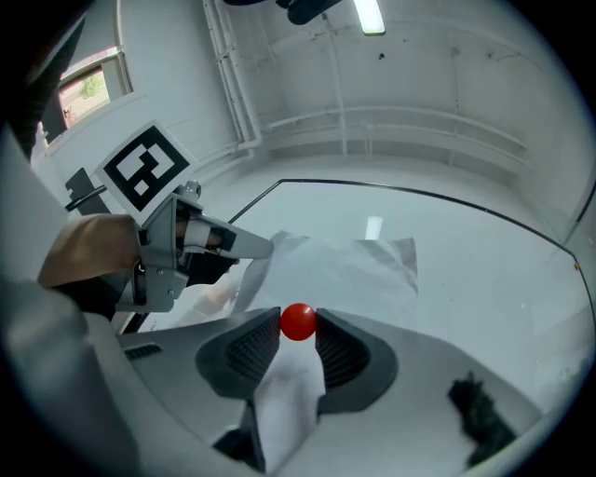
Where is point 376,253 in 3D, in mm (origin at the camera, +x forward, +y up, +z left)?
(191, -23, -114)

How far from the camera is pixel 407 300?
135 millimetres

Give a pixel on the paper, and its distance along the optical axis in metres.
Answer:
[349, 270], 0.184 metres

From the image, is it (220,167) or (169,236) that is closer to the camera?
(169,236)

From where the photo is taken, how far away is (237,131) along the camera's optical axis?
1.726 metres

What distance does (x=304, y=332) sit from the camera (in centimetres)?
9.3

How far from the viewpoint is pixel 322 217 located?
0.925 ft

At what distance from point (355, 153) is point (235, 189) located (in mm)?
1780

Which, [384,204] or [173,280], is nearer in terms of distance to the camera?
[173,280]

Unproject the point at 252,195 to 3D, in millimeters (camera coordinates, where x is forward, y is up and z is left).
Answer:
(1294, 417, 451)

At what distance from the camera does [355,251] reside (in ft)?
0.671

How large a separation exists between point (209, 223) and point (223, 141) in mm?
2269

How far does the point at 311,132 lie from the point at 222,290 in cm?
228.6

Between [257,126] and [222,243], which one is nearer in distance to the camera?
[222,243]

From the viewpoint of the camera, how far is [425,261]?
6.41 inches

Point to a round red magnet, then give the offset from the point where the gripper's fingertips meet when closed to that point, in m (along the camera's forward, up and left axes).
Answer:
(299, 320), offset (-0.012, -0.008, -0.007)

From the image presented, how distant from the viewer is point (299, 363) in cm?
11.7

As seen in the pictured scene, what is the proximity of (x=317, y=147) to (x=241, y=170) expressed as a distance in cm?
128.5

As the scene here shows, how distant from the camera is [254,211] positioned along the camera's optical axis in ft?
1.193
